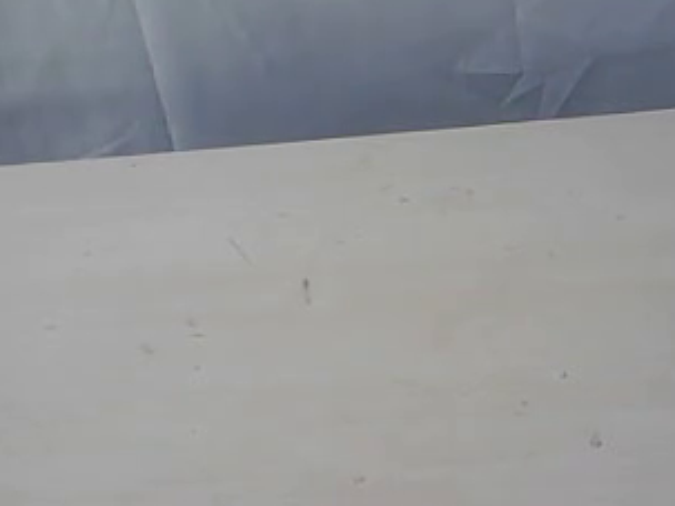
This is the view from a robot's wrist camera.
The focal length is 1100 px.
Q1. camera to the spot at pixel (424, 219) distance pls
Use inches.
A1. roughly 22.9 inches

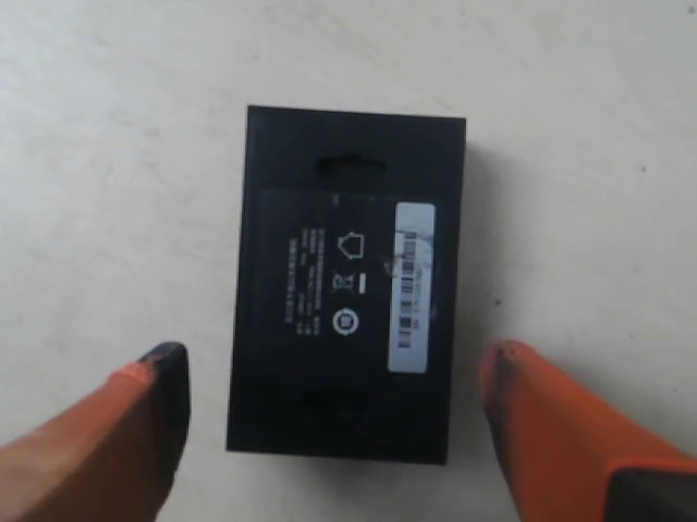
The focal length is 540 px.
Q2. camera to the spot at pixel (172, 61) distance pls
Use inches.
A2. roughly 5.9 inches

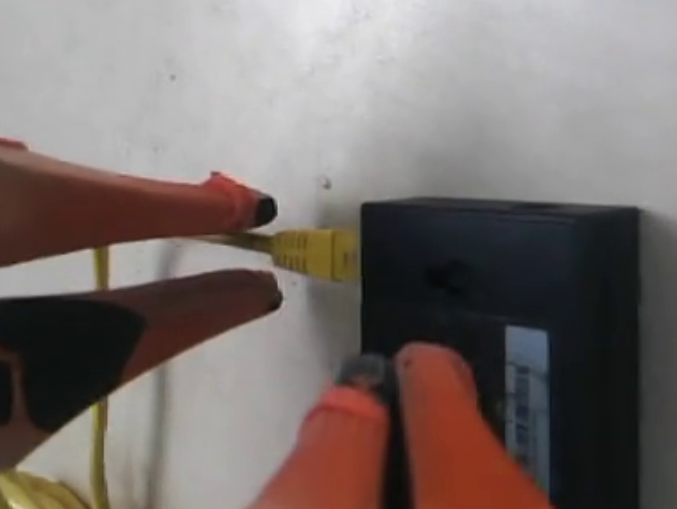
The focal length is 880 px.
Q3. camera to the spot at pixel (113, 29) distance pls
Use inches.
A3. roughly 11.6 inches

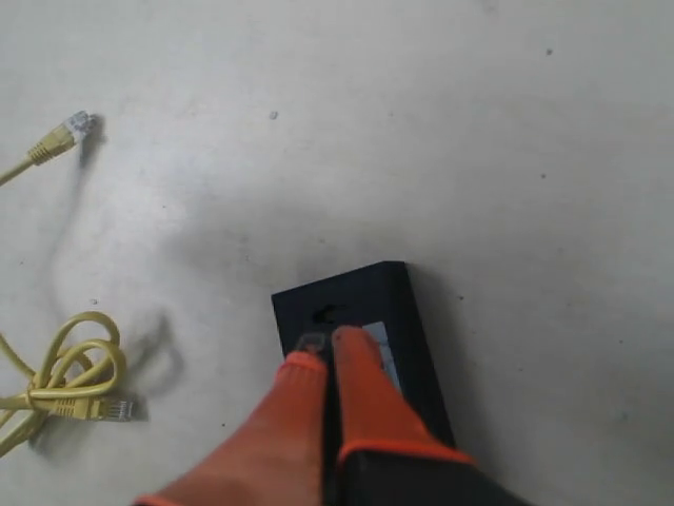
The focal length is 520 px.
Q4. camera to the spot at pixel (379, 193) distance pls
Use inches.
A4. roughly 8.6 inches

